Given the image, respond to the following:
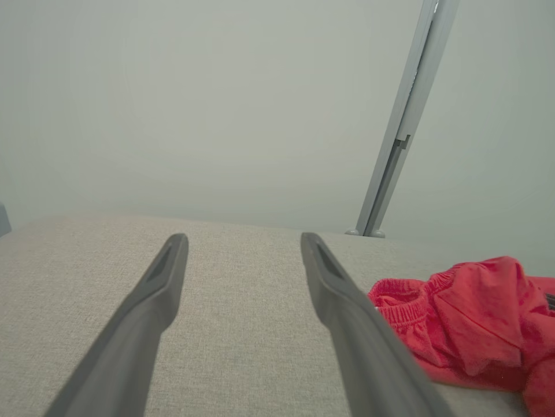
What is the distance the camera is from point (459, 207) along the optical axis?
2.655 ft

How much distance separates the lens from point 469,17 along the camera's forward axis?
0.650 m

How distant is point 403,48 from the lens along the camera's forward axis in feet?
2.163

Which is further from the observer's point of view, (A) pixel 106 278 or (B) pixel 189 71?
(B) pixel 189 71

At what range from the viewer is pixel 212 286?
297 millimetres

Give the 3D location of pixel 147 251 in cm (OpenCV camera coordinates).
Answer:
(-16.4, 5.5, 34.2)

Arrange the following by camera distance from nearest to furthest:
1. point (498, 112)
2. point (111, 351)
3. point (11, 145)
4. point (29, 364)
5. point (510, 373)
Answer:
point (111, 351) < point (29, 364) < point (510, 373) < point (11, 145) < point (498, 112)

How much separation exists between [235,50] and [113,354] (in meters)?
0.668

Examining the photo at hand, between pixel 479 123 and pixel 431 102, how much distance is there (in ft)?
0.445

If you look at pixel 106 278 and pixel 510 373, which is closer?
pixel 510 373

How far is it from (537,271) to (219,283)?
1.627ft

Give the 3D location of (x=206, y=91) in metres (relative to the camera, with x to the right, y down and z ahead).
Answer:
(-0.159, -0.261, 0.630)

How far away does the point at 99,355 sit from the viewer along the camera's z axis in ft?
0.183

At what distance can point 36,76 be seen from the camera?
0.562m

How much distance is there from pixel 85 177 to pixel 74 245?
1.323 feet

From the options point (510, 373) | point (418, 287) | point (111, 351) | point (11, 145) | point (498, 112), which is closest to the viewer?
point (111, 351)

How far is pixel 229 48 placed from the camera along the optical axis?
1.997ft

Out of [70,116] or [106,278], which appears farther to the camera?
[70,116]

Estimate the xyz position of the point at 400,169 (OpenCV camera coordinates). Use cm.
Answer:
(31.2, -9.7, 76.2)

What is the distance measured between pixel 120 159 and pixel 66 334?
530 millimetres

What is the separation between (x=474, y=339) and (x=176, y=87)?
65.7cm

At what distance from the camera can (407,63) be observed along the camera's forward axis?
674mm

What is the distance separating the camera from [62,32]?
0.544 metres
